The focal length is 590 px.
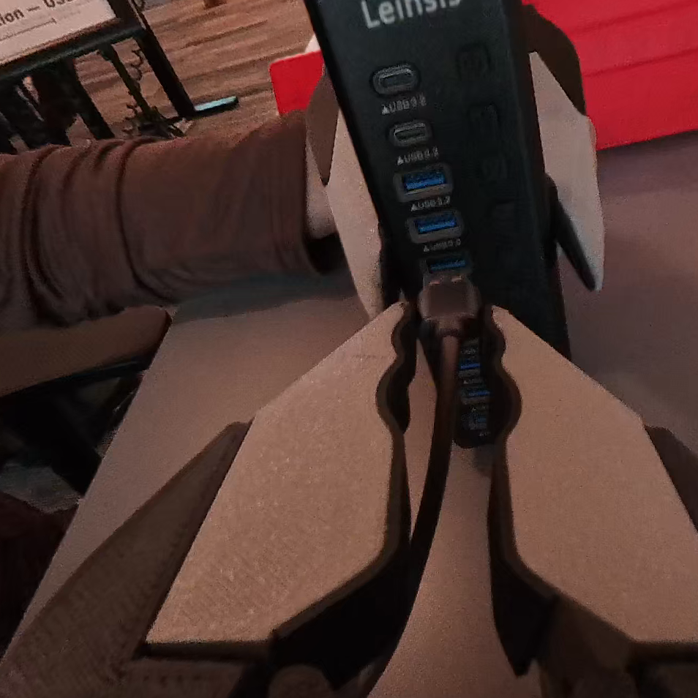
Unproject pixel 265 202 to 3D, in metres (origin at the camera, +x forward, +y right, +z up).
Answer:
(0.355, -0.042, 0.083)

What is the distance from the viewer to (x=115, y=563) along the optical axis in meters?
0.077

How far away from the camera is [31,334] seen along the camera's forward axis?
0.575 m

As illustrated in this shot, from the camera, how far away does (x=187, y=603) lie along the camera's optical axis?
0.071m

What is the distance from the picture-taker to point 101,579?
75 millimetres

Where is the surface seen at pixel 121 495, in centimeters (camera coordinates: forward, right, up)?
(30.0, -10.2, -7.1)

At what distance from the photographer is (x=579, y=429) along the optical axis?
0.292 feet

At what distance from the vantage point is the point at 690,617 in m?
0.059

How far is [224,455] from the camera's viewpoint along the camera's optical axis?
93 mm

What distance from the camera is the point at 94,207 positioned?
39.3 cm

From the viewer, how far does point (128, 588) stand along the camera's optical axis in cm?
7.4
